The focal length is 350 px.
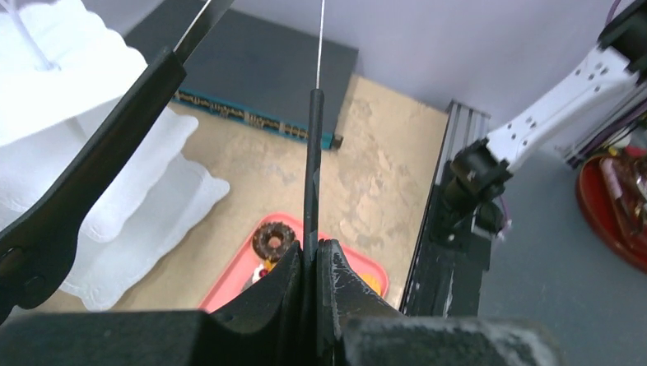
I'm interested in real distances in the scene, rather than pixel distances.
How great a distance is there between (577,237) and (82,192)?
79.7 centimetres

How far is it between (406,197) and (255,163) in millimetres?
280

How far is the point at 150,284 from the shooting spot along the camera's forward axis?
48.0 cm

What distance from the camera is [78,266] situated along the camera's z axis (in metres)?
0.470

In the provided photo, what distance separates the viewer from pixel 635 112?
2.169ft

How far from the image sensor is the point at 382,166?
682 millimetres

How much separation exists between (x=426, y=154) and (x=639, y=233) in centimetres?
43.8

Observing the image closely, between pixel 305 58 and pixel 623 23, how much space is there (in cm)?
53.4

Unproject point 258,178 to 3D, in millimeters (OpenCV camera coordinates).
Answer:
(-110, -7, 611)

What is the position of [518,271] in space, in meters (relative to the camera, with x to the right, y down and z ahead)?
(0.338, 0.152, 0.595)

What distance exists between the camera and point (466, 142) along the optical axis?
0.759 meters

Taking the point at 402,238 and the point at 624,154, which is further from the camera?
the point at 624,154

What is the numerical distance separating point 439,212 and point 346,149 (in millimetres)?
211

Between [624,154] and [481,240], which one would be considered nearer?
[481,240]

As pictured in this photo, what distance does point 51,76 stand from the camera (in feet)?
1.058

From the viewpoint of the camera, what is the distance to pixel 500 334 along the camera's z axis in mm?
31

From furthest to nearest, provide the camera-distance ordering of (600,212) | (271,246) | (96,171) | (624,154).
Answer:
(624,154) → (600,212) → (271,246) → (96,171)

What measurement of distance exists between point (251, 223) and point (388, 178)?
26.8 centimetres

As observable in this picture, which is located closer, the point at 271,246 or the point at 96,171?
the point at 96,171

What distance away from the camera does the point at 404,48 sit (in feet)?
2.559

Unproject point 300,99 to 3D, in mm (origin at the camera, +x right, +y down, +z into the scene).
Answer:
(-44, -159, 681)

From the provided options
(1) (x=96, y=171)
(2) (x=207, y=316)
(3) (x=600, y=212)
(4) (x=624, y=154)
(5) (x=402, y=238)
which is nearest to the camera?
(2) (x=207, y=316)

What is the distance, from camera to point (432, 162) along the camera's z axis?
2.346 ft
